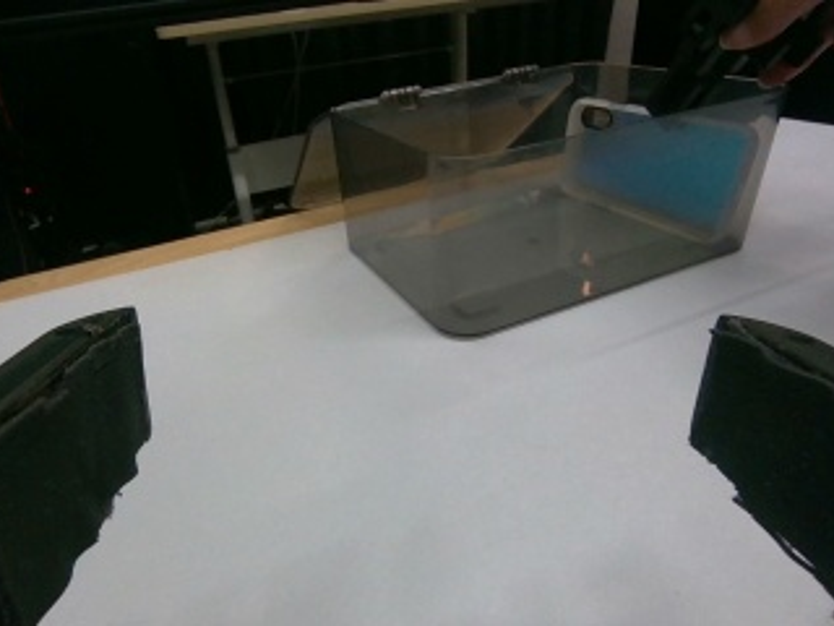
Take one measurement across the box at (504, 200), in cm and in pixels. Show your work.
Physical size ≈ 25.6 cm
Edge pixels: (349, 227), (765, 157)
Size in the image = sqrt((765 - 349)^2 + (227 - 157)^2) = 422 px
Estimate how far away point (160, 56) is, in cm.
151.0
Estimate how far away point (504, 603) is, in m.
0.18
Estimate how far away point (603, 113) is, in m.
0.44
